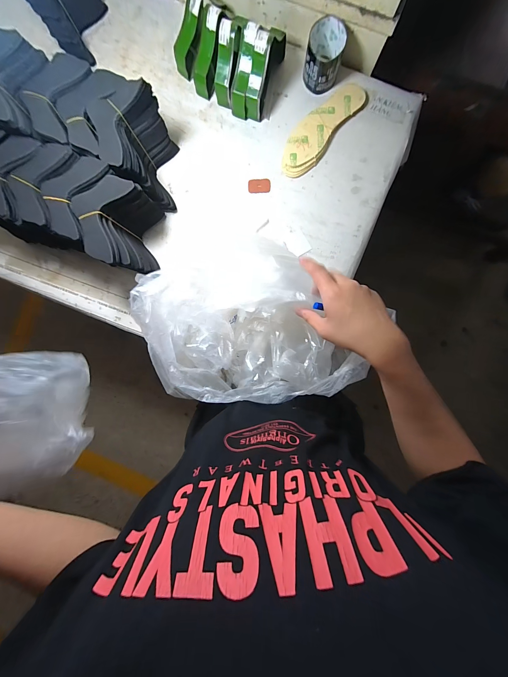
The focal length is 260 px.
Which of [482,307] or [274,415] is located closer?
[274,415]

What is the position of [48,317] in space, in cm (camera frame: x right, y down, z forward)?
(-111.5, -11.6, 143.3)

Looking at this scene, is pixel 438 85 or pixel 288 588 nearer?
pixel 288 588

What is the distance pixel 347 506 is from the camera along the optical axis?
0.227 meters

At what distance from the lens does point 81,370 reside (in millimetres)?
409

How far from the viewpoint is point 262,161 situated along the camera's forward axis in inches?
23.41

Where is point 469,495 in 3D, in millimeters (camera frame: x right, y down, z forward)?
(234, 170, 286)

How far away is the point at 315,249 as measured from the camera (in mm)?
590

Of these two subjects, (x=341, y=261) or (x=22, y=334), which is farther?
(x=22, y=334)

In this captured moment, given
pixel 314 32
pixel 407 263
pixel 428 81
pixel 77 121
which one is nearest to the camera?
pixel 77 121

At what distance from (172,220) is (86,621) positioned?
0.629 m

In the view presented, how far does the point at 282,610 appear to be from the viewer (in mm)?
170

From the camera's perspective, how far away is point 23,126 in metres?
0.429

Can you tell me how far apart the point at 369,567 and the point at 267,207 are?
616 millimetres

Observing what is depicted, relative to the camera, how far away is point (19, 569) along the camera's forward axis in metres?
0.294

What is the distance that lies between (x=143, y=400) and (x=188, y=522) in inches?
59.37

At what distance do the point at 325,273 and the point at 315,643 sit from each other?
335 millimetres

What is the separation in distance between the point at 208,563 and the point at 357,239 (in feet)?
2.029

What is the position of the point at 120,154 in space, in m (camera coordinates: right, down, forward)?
(-0.221, -0.304, 0.437)

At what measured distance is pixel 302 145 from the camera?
0.581 meters

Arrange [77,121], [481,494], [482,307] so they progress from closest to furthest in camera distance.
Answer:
[481,494] < [77,121] < [482,307]

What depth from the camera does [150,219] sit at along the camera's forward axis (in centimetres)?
57.5

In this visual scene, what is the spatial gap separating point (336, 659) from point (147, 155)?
737 millimetres
